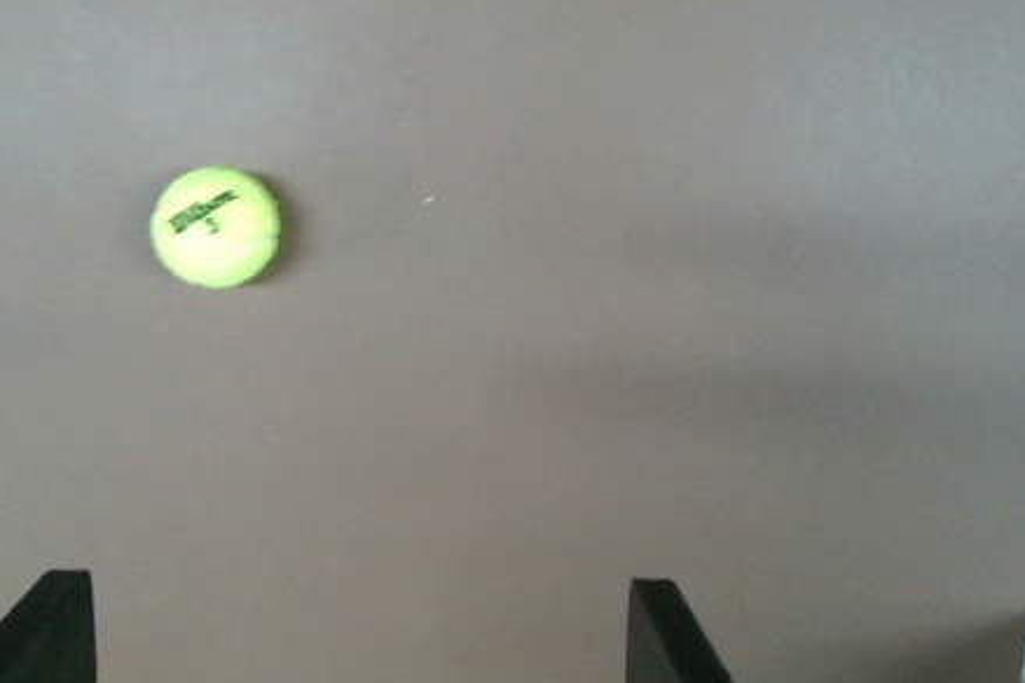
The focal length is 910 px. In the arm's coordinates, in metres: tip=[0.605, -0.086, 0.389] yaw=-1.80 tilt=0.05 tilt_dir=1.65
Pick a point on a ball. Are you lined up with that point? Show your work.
Ball: pixel (216, 223)
Going straight down, the gripper lands at: (436, 320)
Error right in the picture: about -0.115 m
Error up in the picture: about 0.063 m
Picture right, in the arm's axes = (cos(yaw), sin(yaw)) = (cos(-1.80), sin(-1.80)) = (-0.227, -0.974)
Picture up, in the arm's axes = (-sin(yaw), cos(yaw)) = (0.974, -0.227)
Move = error right * picture right + error up * picture up = -0.115 * (-0.227, -0.974) + 0.063 * (0.974, -0.227) = (0.087, 0.098) m
Goal = tip + move = (0.605, -0.086) + (0.087, 0.098) = (0.692, 0.012) m
Length of the move = sqrt(0.087^2 + 0.098^2) = 0.131 m
Lined up (within 0.02 m)? 0.131 >= 0.02, so no
